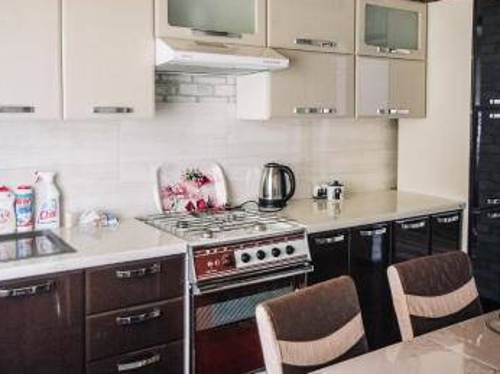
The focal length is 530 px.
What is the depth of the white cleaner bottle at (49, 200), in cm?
253.5
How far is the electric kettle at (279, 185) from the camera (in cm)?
309.8
